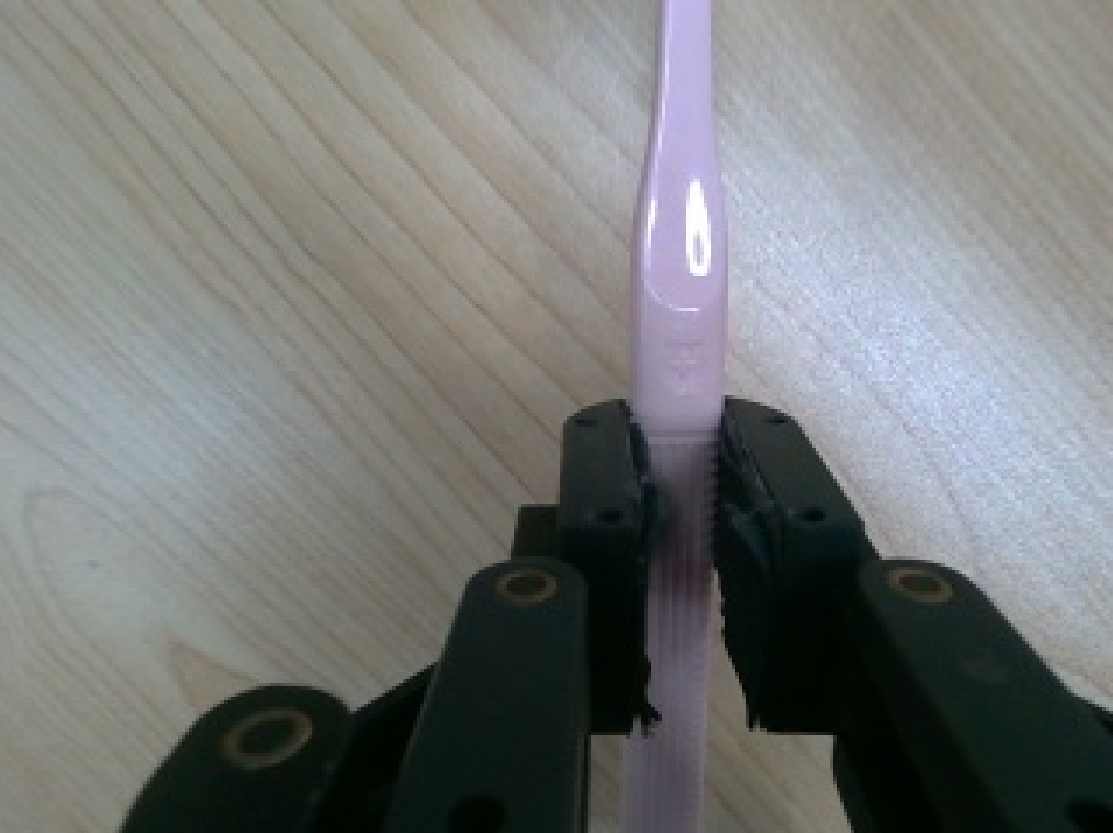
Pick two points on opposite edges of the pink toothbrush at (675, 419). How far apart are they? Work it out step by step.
Actual size ≈ 1.0 cm
Endpoints: (638, 419), (718, 421)
Apparent size = √((718 − 638)² + (421 − 419)²) = 80 px
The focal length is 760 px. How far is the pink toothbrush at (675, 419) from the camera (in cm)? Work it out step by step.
Distance = focal length × actual size ÷ apparent size = 760 × 1.0 ÷ 80 = 9.5 cm
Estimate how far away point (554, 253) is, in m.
0.143
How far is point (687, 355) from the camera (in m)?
0.095
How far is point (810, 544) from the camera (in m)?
0.075
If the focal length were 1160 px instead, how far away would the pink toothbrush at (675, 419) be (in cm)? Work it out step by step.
Distance = focal length × actual size ÷ apparent size = 1160 × 1.0 ÷ 80 = 14.5 cm
